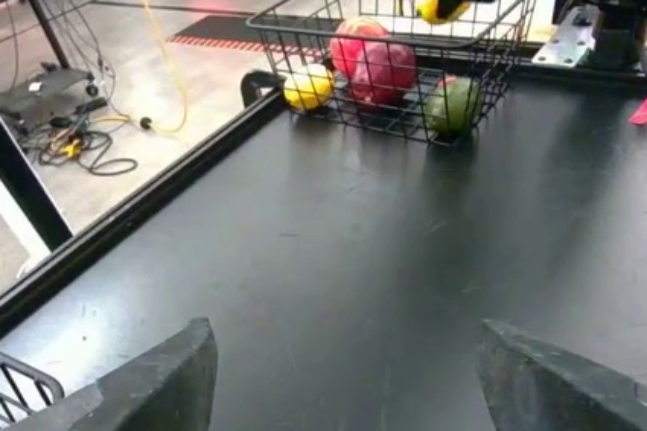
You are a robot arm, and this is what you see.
Tell me the width of the yellow lemon at pixel (x=308, y=84) in the real world. Answer: A gripper closing on the yellow lemon at pixel (x=308, y=84) needs an opening of about 6.1 centimetres.
How far from the camera would you say the yellow lemon at pixel (x=308, y=84) is? Answer: The distance from the camera to the yellow lemon at pixel (x=308, y=84) comes out to 62.2 centimetres.
